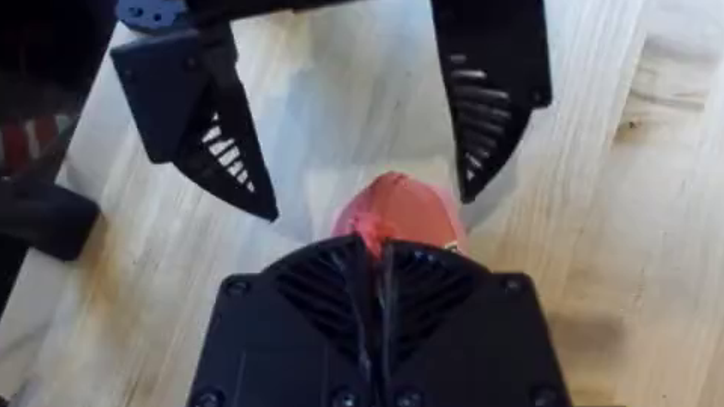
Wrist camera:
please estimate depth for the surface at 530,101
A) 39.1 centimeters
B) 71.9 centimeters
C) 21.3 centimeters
C)

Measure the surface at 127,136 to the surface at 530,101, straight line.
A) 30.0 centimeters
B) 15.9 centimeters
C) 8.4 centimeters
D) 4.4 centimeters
A)

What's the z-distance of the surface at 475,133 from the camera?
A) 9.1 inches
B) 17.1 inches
A)

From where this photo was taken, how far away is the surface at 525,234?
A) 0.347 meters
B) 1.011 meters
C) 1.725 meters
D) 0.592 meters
A)

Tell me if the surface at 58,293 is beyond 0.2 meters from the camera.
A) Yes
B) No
A)

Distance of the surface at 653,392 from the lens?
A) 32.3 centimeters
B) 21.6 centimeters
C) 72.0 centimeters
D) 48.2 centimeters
A)

